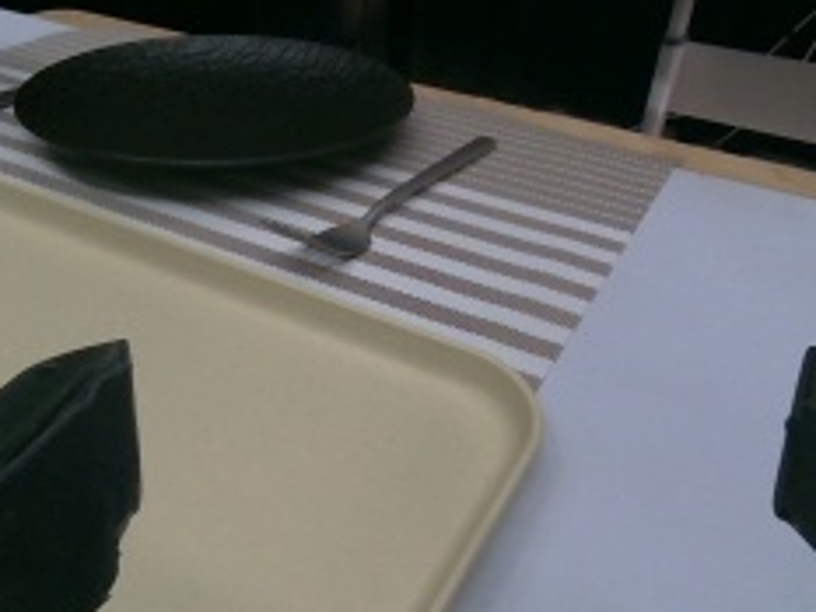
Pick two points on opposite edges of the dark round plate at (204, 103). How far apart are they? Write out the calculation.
Physical size ≈ 20.4 cm
Opposite edges: (15, 101), (411, 101)
Apparent size = 411 − 15 = 396 px
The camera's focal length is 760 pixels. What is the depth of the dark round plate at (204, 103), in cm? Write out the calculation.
Distance = focal length × physical size ÷ apparent size = 760 × 20.4 ÷ 396 = 39.2 cm
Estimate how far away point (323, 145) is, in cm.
36.8
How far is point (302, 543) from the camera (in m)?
0.194
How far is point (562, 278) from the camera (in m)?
0.311
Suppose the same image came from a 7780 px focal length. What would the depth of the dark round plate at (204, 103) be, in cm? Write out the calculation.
Distance = focal length × physical size ÷ apparent size = 7780 × 20.4 ÷ 396 = 400.8 cm
